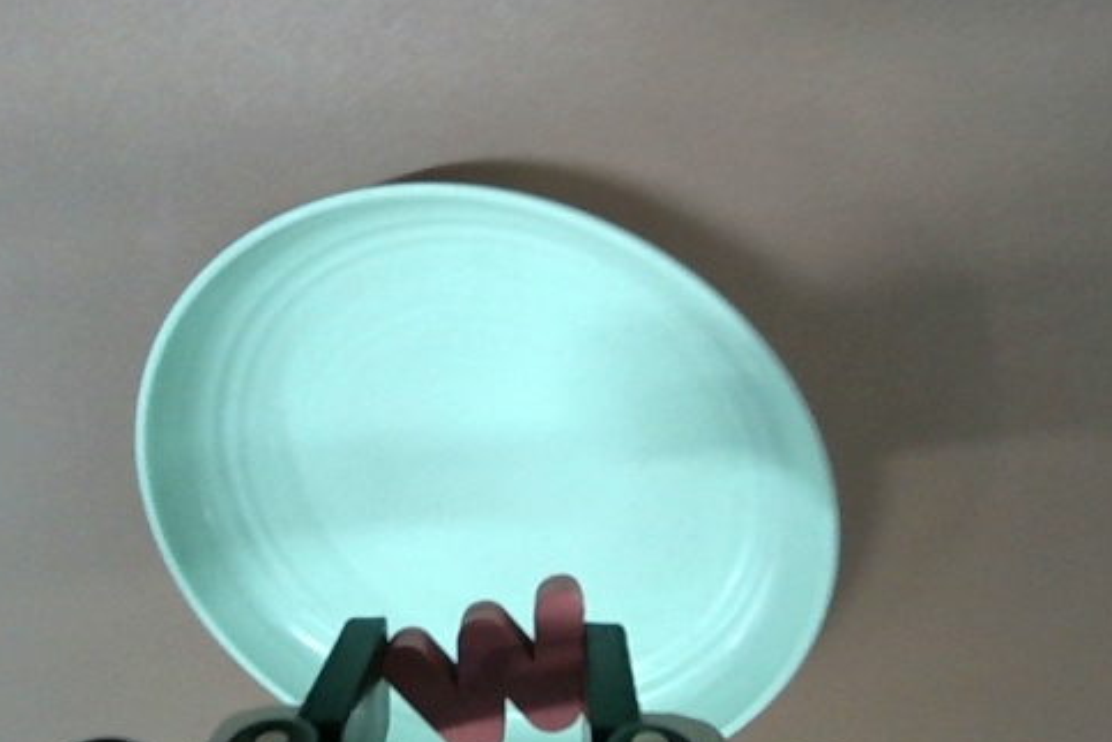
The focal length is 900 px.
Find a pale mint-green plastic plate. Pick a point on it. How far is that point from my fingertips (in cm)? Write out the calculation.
Where the fingertips would meet: at (483, 697), depth ≈ 16.4 cm
Pale mint-green plastic plate: at (431, 397), depth ≈ 26.0 cm
Forward = object depth - fingertip depth = 26.0 - 16.4 = 9.6 cm
Right of the fingertips ≈ -2.1 cm
Down from the fingertips ≈ -5.1 cm
Straight-line distance = sqrt(forward^2 + right^2 + down^2) = sqrt(9.6^2 + (-2.1)^2 + (-5.1)^2) = 11.1 cm
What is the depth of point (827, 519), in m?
0.22
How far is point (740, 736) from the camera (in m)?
0.30
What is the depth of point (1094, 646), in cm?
25.7
